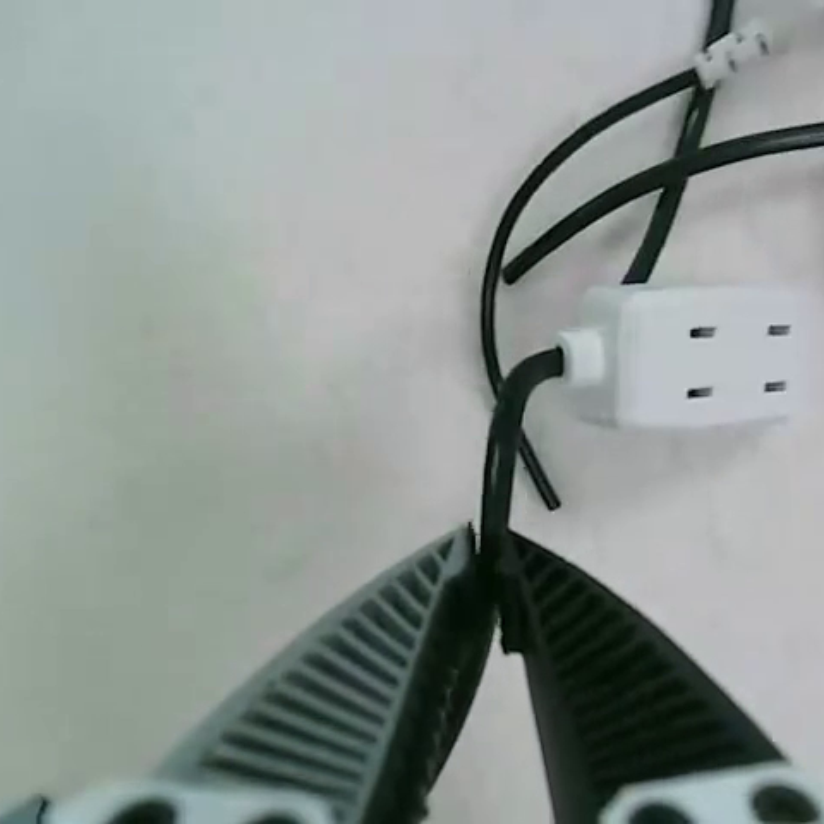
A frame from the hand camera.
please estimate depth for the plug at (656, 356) 15 centimeters.
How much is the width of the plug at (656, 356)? 3 centimeters.
